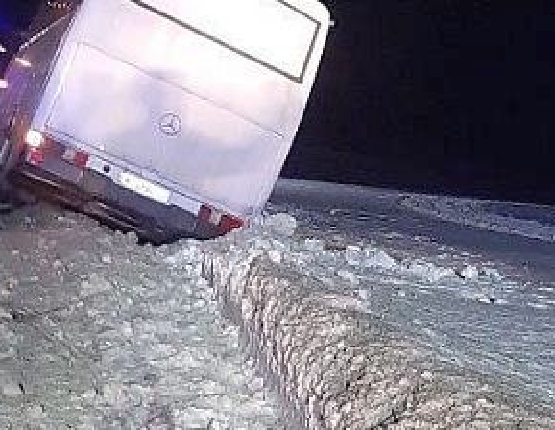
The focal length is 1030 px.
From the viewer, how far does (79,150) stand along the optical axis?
10.2 m

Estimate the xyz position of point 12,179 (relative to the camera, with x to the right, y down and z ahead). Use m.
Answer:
(-3.05, -0.41, 12.08)

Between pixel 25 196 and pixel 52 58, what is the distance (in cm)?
452

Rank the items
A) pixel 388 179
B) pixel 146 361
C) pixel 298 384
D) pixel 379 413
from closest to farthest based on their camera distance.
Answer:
pixel 379 413 → pixel 298 384 → pixel 146 361 → pixel 388 179

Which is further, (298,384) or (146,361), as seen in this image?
(146,361)

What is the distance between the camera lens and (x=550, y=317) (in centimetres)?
819

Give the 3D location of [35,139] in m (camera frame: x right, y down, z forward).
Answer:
(-2.36, -0.74, 10.21)

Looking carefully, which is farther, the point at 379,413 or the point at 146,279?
the point at 146,279

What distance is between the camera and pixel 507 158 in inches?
1471

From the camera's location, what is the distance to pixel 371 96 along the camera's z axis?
43.9 m

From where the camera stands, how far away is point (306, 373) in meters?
6.29

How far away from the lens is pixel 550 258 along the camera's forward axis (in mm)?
12087

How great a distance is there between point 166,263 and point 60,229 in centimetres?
197

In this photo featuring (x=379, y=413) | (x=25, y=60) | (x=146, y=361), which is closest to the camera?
(x=379, y=413)

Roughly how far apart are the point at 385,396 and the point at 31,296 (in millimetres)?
4421

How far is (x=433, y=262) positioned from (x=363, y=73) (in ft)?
117

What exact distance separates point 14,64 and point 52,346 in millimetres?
7445

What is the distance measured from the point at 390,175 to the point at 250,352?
2128 centimetres

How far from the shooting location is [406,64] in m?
46.4

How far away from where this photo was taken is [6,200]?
47.1ft

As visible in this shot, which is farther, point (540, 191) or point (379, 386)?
point (540, 191)

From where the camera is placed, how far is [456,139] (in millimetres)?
39638

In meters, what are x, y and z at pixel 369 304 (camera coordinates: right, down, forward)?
(0.71, 0.68, 7.84)
